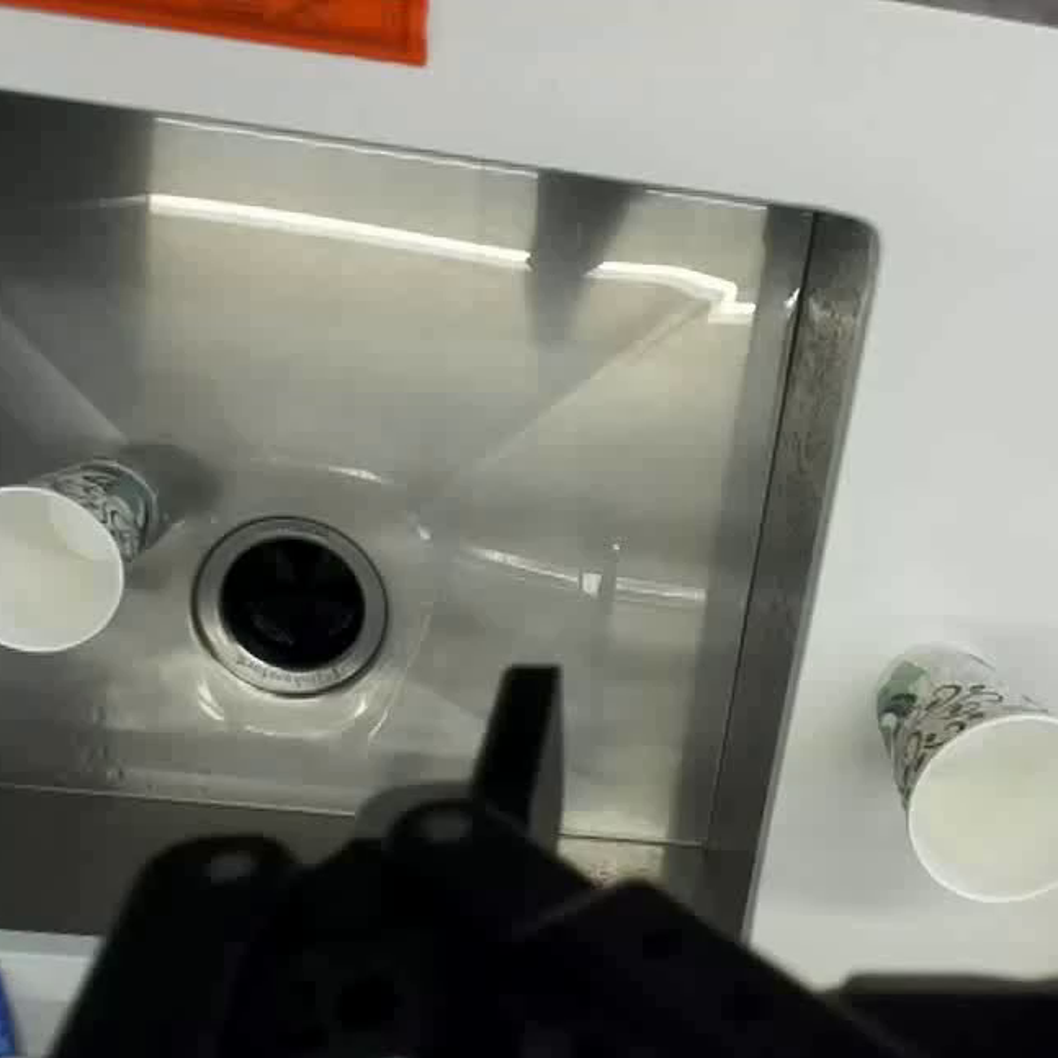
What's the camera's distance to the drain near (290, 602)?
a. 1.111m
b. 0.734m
b
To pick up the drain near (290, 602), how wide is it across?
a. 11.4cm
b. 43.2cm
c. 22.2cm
a
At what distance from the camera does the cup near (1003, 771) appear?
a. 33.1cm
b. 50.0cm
b
